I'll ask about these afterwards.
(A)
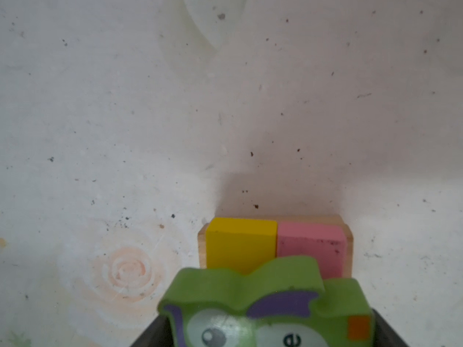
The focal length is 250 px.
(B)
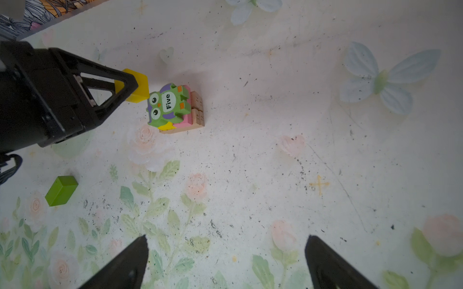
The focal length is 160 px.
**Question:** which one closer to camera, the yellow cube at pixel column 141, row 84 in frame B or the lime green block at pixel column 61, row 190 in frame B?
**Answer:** Pretty sure it's the yellow cube.

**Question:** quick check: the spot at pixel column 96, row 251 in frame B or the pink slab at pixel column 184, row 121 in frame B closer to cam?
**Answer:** The pink slab at pixel column 184, row 121 in frame B, by the look of it.

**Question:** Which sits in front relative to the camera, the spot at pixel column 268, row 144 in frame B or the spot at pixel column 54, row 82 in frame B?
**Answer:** Looks like the spot at pixel column 54, row 82 in frame B.

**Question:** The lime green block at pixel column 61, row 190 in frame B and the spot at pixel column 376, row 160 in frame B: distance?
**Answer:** They're about 23.1 in apart.

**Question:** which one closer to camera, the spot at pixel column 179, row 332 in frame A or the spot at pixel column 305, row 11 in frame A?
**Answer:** The closer one is the spot at pixel column 179, row 332 in frame A.

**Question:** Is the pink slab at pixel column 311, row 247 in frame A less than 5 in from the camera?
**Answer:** Yes

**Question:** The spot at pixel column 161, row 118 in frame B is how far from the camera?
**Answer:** 9.8 in, roughly.

